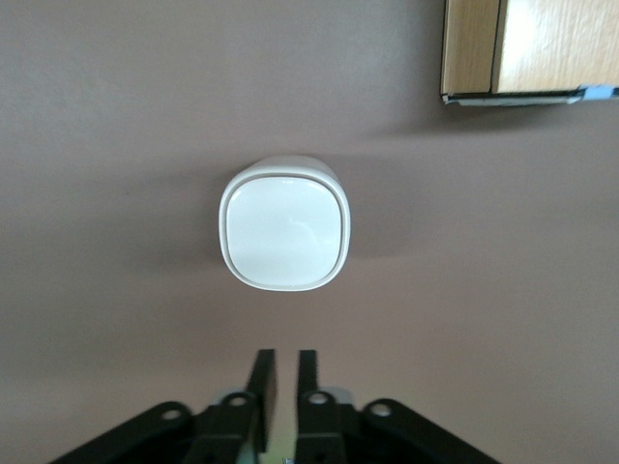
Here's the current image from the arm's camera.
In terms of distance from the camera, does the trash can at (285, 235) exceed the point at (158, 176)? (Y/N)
N

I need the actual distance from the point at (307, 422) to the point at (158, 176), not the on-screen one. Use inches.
18.4 inches

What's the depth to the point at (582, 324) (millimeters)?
553 millimeters

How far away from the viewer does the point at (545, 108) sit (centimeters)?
45.7 centimeters

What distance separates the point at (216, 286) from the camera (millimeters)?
546 millimeters

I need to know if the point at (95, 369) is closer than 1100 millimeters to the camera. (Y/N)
Y

